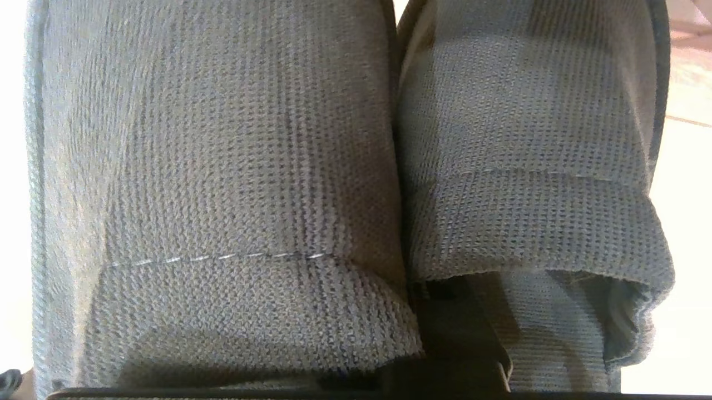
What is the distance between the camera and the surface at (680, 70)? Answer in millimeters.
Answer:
277 millimeters
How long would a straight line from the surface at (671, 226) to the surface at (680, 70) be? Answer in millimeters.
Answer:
134 millimeters
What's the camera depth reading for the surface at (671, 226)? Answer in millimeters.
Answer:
318 millimeters
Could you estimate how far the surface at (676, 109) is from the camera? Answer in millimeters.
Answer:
286 millimeters
